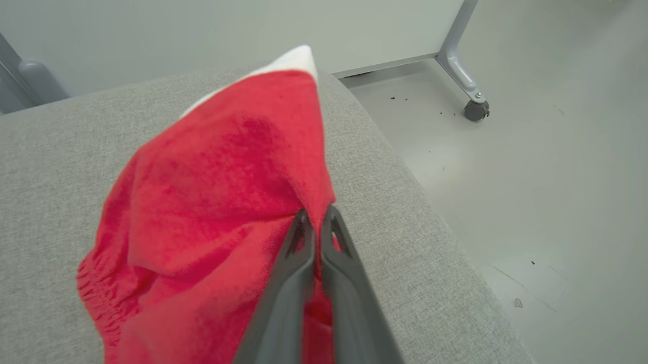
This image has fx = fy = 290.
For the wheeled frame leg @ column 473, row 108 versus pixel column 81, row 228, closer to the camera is pixel column 81, row 228.
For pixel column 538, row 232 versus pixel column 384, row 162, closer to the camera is pixel column 384, row 162.
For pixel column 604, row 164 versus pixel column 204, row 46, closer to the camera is pixel column 204, row 46.
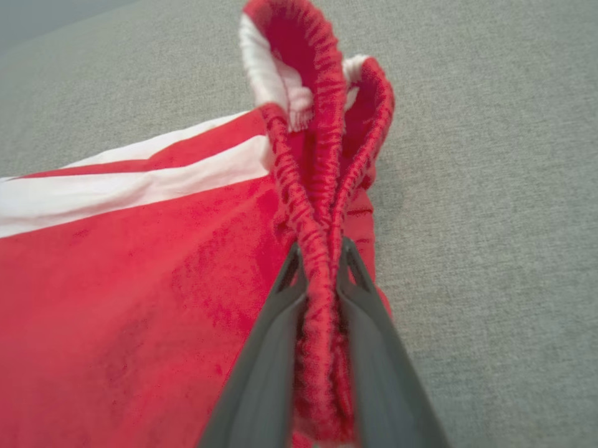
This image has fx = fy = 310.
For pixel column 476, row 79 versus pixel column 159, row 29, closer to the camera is pixel column 476, row 79.
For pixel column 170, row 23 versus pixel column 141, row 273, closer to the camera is pixel column 141, row 273.
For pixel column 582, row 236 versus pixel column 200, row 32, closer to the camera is pixel column 582, row 236.
